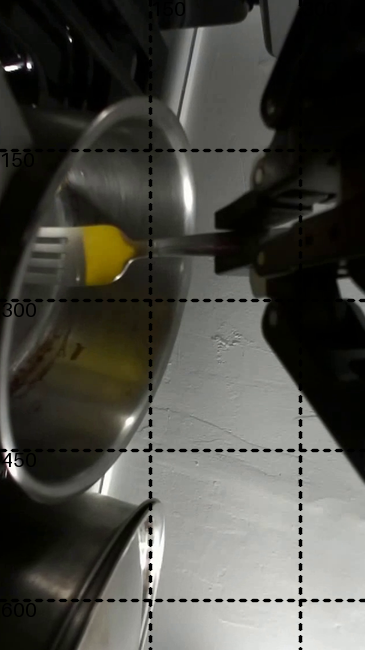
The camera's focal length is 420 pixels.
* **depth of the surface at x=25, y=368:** 0.214 m.
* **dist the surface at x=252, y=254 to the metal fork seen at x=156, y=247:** 0.055 m.
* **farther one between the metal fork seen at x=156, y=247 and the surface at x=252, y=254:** The metal fork seen at x=156, y=247.
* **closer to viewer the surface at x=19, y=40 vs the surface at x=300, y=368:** The surface at x=300, y=368.
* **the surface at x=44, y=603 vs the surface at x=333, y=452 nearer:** The surface at x=44, y=603.
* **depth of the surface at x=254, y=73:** 0.424 m.
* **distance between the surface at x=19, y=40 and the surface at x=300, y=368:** 0.250 m.
